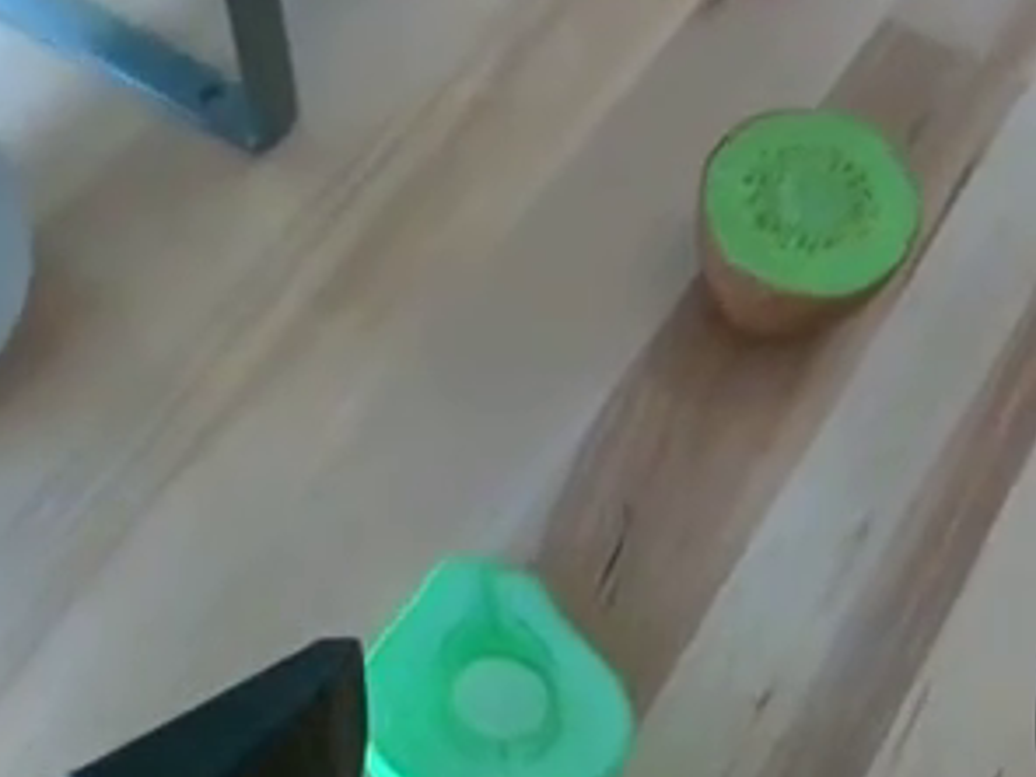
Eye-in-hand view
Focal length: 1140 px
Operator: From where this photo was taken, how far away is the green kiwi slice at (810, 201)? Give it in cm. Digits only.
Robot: 24.2
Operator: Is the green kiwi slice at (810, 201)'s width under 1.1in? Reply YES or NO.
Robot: NO
